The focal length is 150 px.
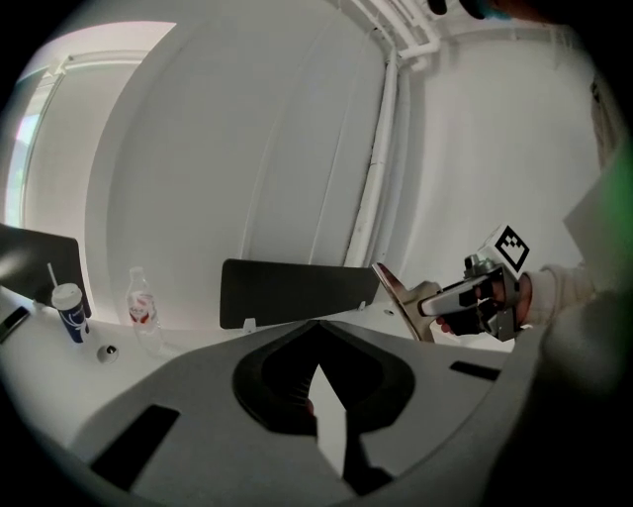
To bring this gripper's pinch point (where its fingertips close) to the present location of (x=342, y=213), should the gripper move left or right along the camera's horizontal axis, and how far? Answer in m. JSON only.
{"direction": "right", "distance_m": 0.117}

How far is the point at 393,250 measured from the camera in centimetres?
95.9

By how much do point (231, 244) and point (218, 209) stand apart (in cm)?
12.2

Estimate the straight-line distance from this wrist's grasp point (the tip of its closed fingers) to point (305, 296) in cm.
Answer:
45.6

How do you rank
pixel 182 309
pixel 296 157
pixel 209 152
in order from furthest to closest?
pixel 296 157 > pixel 182 309 > pixel 209 152

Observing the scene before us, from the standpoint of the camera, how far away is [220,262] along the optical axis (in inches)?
17.66

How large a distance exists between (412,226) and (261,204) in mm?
1022

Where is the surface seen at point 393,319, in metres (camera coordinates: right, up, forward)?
(0.449, -0.405, 0.787)

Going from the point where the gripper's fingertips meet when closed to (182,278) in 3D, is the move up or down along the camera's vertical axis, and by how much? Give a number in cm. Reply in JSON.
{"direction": "down", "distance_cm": 3.5}

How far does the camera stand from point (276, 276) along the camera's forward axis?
457 millimetres

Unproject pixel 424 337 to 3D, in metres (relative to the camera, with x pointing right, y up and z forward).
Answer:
(0.154, -0.124, 0.170)

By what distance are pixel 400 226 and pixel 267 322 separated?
0.980 meters

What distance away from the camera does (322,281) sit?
22.76 inches

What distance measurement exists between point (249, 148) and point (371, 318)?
3.071 feet

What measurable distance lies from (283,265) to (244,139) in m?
0.436

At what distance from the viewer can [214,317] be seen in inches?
17.71

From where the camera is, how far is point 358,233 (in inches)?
29.98

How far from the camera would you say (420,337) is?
6.69 inches

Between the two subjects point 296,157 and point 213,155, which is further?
point 296,157

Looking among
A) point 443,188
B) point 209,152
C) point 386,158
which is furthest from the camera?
point 443,188

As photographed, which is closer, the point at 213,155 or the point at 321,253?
the point at 213,155

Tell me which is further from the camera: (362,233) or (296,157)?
(362,233)

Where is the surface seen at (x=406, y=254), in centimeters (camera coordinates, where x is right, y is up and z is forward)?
(66.0, -2.7, 100.5)

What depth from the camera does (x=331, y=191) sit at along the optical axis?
2.136 ft

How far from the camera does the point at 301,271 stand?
0.505m

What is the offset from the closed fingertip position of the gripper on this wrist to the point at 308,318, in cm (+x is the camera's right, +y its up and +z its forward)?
(-4.7, -22.7, 48.0)

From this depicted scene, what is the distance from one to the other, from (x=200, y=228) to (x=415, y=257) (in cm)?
120.9
